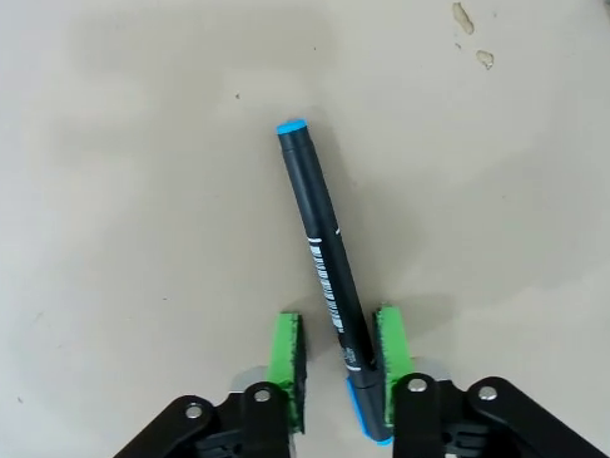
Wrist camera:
In this picture, how far from the camera is the dark pen at pixel column 318, row 225?
(A) 14 centimetres
(B) 29 centimetres
-> (A)
What is the distance between the camera and the spot at pixel column 125, row 63?
(A) 13 centimetres
(B) 6 centimetres
-> (A)
What depth would a depth sensor at the camera report for the spot at pixel column 386, row 148?
(A) 8 centimetres
(B) 14 centimetres
-> (B)
Tell me how far it is between the dark pen at pixel column 318, row 225 and the spot at pixel column 580, row 230.
(A) 5 centimetres
(B) 10 centimetres
-> (B)
From this vantage point, how far off is the spot at pixel column 530, row 5?
(A) 7 centimetres
(B) 12 centimetres
-> (B)
Estimate depth: the spot at pixel column 78, row 210.
(A) 24 centimetres
(B) 14 centimetres
(C) 9 centimetres
-> (B)
Of the two, the spot at pixel column 269, row 185 and the spot at pixel column 512, row 331, which one is farther back?
(A) the spot at pixel column 269, row 185
(B) the spot at pixel column 512, row 331
-> (B)
